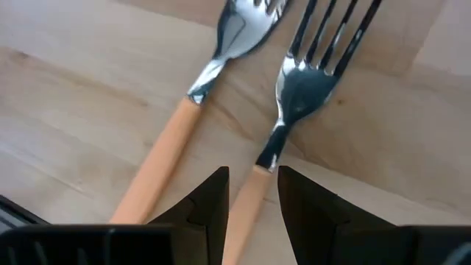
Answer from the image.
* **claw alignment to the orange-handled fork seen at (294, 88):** right: 1.5 centimeters, up: 3.8 centimeters
